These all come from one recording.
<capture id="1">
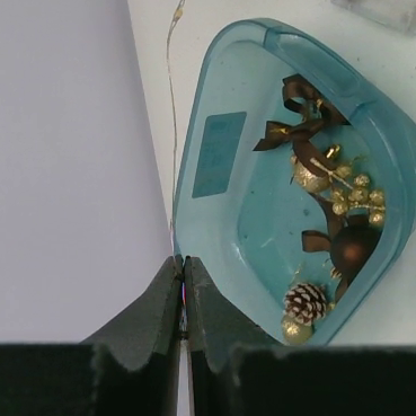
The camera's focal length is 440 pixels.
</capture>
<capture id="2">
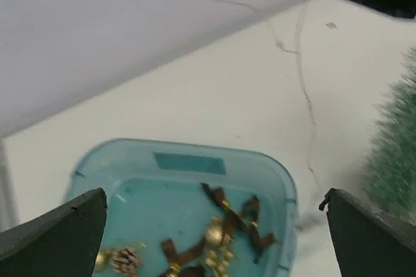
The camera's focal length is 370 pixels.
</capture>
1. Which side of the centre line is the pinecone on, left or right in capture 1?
right
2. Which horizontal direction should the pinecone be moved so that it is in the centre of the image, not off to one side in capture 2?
right
